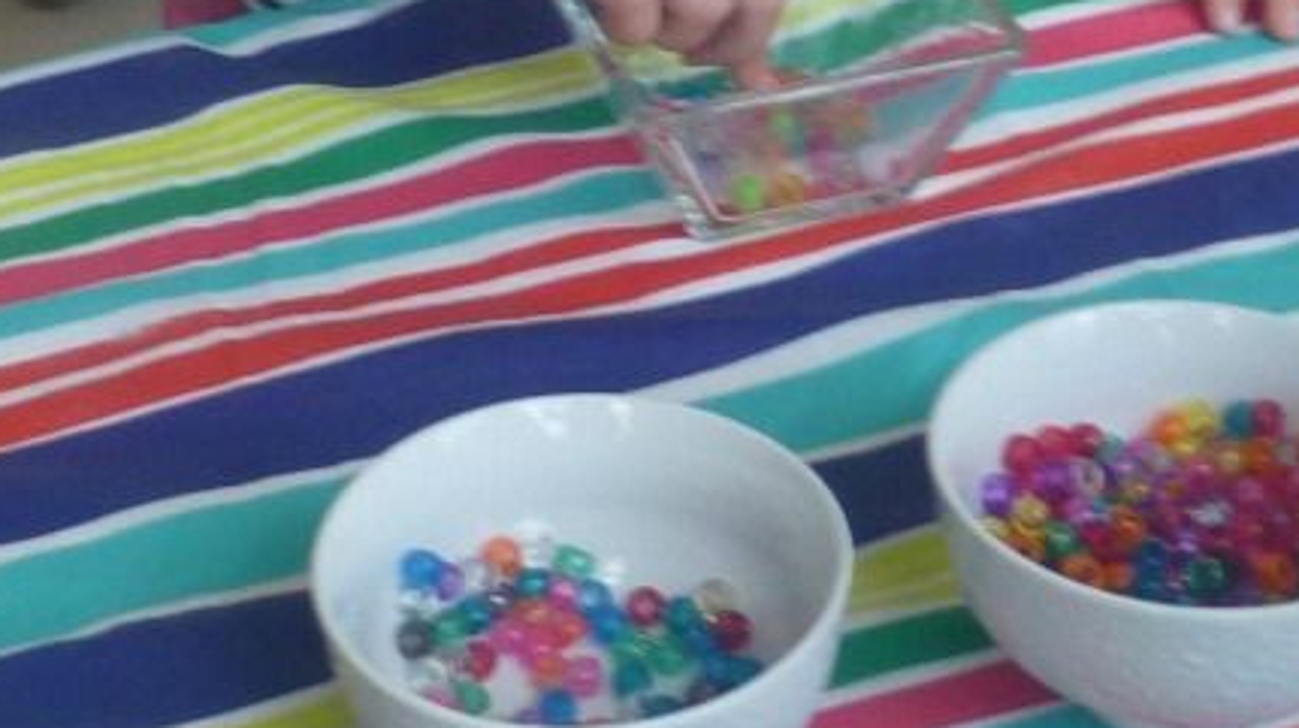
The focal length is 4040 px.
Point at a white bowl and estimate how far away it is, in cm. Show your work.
Position in the image: (608, 512)
Edges: (330, 644), (844, 536)
Size in the image = sqrt((844 - 330)^2 + (644 - 536)^2) = 525 px
Real size: about 11.2 cm
Distance = focal length * real size / size in the image = 4040 * 11.2 / 525 = 86.2 cm
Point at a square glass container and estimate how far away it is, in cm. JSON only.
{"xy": [829, 55], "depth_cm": 106.5}
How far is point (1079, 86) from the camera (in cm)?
105.7
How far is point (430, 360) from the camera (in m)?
0.942
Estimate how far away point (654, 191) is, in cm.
101.0
